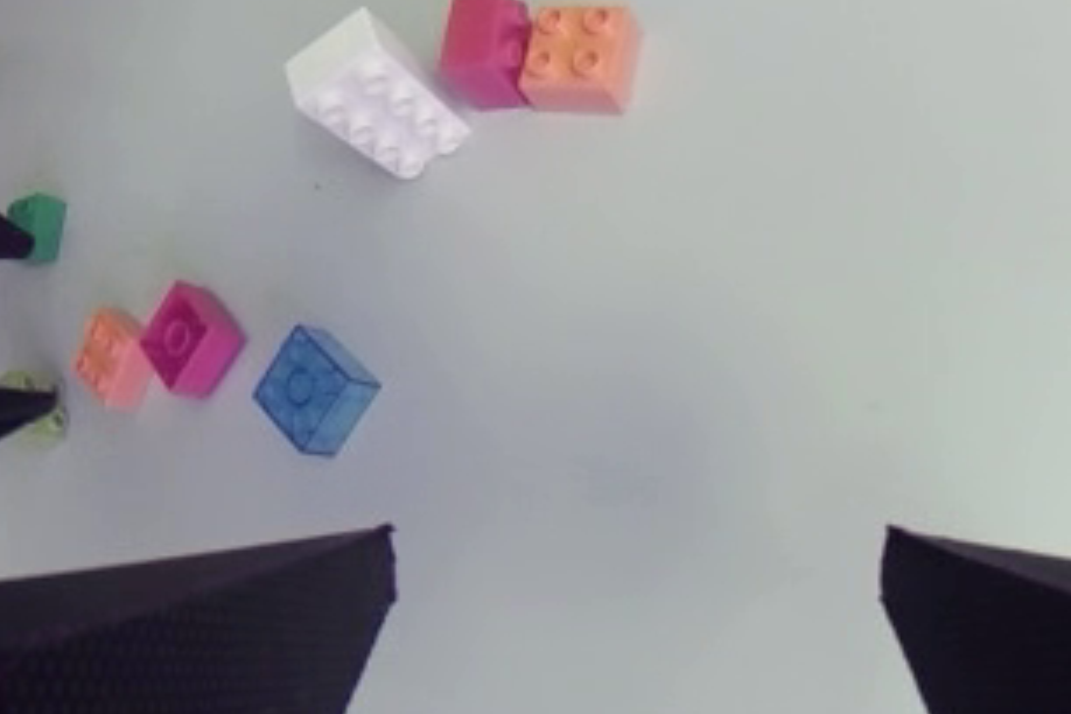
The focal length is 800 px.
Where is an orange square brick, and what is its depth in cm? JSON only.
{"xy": [582, 54], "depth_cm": 23.4}
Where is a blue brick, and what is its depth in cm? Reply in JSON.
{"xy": [316, 386], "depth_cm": 24.2}
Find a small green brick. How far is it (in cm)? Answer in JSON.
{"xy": [36, 211], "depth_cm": 30.5}
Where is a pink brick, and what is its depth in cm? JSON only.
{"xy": [194, 337], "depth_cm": 26.0}
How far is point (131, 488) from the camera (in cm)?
28.1
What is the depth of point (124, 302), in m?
0.299
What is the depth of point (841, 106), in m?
0.233
